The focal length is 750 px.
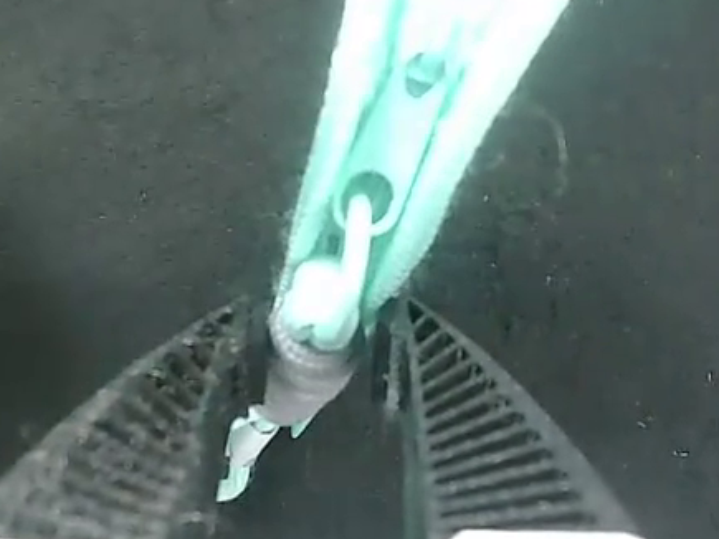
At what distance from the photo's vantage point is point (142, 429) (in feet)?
0.326

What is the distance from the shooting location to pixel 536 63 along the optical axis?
1.180 feet

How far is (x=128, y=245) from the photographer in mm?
273

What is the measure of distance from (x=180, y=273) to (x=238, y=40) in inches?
4.21

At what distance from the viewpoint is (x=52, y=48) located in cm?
28.8

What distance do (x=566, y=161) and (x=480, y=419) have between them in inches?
10.41

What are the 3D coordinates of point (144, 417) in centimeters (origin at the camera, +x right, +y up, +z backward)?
(-2.9, -2.0, -10.1)

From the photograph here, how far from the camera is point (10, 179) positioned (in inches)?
10.54

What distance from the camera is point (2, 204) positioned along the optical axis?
10.41 inches

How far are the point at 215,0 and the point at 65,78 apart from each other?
7.4 cm

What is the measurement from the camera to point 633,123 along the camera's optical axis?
0.366 metres

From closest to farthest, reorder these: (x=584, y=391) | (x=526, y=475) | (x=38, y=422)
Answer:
(x=526, y=475) < (x=38, y=422) < (x=584, y=391)

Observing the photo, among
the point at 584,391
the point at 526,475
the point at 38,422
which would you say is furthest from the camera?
the point at 584,391

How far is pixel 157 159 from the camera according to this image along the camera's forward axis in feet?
0.940

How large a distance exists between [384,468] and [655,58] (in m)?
0.252

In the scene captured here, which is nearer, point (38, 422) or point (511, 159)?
point (38, 422)

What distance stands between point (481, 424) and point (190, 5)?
0.263 meters

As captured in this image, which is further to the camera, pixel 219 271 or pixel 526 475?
pixel 219 271

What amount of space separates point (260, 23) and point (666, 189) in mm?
203

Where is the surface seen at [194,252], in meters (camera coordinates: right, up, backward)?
(-0.062, 0.006, -0.280)

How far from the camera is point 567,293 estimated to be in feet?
1.062

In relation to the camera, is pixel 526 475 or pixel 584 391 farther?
pixel 584 391

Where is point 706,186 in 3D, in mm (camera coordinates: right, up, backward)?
(165, 40, -367)
